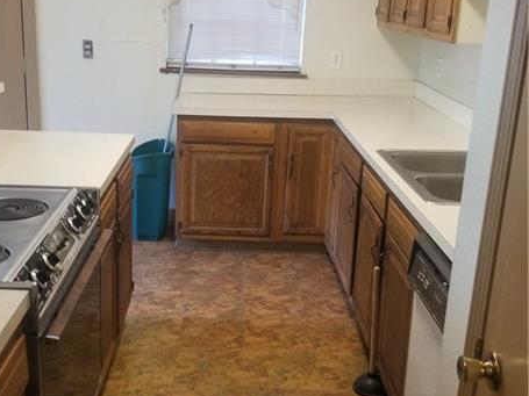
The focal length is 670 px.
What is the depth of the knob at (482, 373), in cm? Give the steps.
Edge pixels: (456, 372), (502, 372)
True span ≈ 7.6 cm
Span in the image = 502 - 456 = 46 px
Distance = focal length × true span / span in the image = 670 × 7.6 / 46 = 110.7 cm
